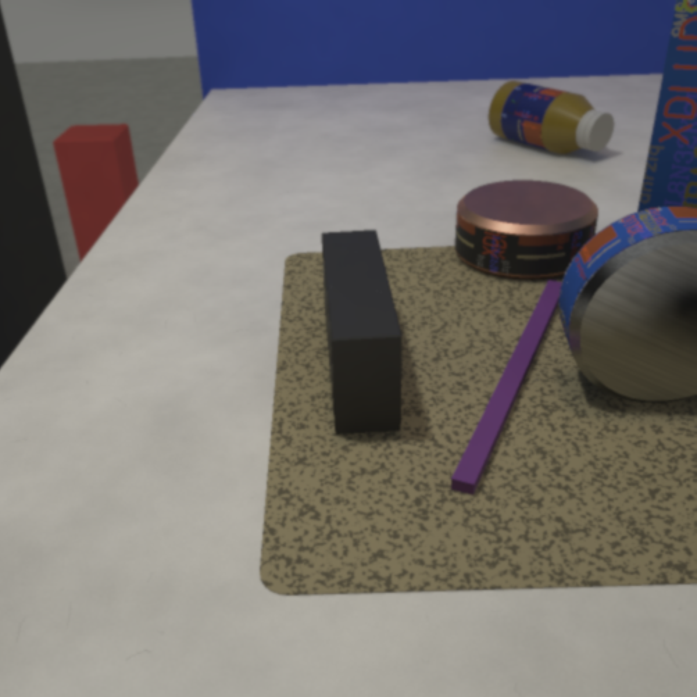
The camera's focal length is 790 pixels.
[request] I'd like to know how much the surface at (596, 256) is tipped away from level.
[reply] Approx. 50°
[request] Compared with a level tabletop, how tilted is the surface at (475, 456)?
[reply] Approx. 0°
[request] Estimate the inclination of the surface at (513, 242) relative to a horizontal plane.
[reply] Approx. 90°
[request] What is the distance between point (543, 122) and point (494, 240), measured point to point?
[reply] Approx. 9.3 inches
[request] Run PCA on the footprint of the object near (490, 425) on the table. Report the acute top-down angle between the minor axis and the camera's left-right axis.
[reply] Approx. 24°
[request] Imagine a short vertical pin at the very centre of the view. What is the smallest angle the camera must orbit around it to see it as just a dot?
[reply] Approx. 59°
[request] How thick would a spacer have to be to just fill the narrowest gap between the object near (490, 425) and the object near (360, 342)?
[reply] Approx. 1.3 inches
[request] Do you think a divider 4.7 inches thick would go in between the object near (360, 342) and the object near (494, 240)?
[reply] No
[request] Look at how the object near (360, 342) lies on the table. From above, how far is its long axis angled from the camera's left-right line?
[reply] Approx. 86°
